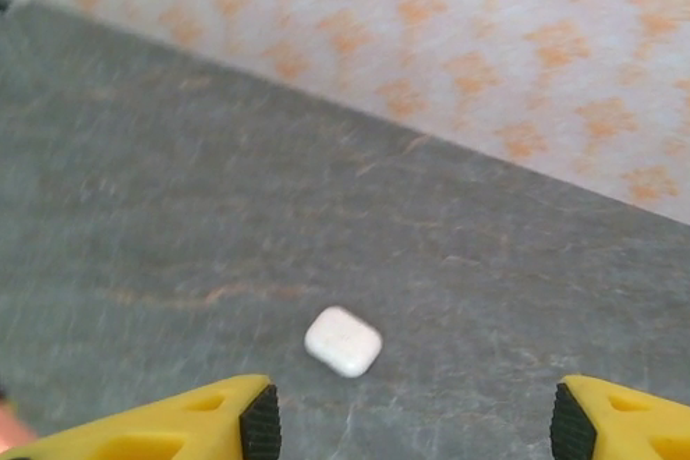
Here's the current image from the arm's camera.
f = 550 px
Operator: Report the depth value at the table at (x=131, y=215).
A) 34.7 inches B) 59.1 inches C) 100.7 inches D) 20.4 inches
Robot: D)
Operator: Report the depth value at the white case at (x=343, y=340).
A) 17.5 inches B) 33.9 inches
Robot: A)
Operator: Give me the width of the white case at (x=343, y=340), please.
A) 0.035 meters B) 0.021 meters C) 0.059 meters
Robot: C)
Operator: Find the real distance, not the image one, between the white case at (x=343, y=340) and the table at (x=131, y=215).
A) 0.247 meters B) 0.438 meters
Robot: A)
